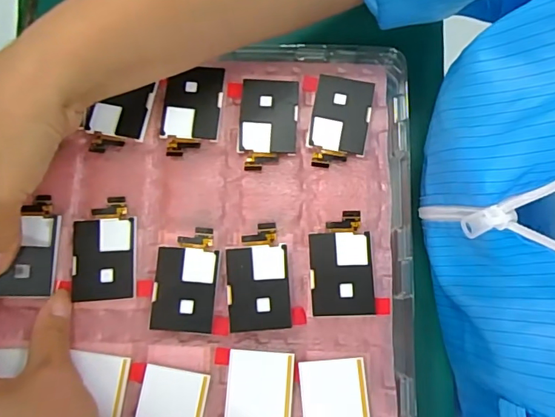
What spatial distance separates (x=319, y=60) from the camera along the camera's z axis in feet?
0.967

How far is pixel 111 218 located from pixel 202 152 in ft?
0.212

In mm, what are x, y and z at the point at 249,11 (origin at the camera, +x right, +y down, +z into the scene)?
(-15, -105, 244)

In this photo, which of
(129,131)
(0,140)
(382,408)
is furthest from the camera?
(129,131)

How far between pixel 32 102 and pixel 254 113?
121mm

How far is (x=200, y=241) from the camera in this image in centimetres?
26.1

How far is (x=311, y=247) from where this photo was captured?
257mm

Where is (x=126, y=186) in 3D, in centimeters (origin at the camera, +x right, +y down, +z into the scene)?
(-8.8, -1.3, 26.7)

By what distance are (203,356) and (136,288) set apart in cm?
5.3

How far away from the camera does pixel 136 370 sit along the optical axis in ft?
0.811

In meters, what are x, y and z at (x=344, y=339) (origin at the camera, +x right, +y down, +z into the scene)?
(0.037, 0.073, 0.255)

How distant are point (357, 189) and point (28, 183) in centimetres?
17.1

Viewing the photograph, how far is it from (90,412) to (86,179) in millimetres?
131

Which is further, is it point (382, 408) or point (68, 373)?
point (382, 408)

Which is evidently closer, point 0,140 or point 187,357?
point 0,140

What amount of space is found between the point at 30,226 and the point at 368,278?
0.631ft

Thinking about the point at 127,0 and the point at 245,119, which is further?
the point at 245,119

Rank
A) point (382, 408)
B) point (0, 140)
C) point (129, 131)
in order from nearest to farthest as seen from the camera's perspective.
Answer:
1. point (0, 140)
2. point (382, 408)
3. point (129, 131)

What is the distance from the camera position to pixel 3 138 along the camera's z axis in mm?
197

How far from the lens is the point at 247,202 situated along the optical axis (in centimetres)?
26.6

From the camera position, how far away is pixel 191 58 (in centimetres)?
24.8

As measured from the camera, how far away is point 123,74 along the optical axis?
0.226 metres

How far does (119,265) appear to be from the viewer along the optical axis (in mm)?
256
